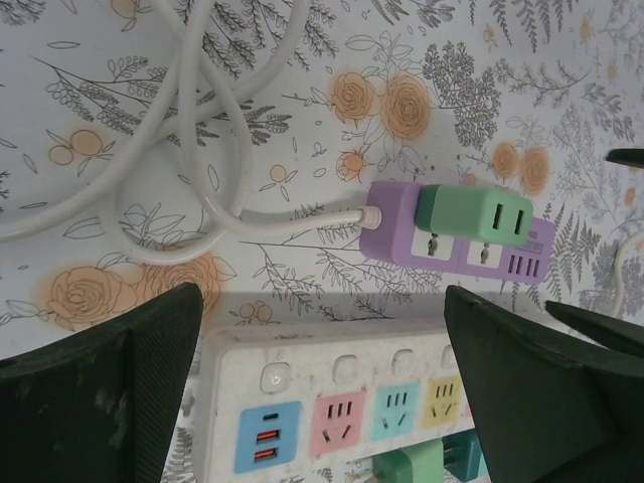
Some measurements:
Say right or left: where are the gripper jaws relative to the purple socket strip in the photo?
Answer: left
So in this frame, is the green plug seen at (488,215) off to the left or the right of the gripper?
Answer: right
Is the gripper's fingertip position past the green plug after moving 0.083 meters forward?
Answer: Yep
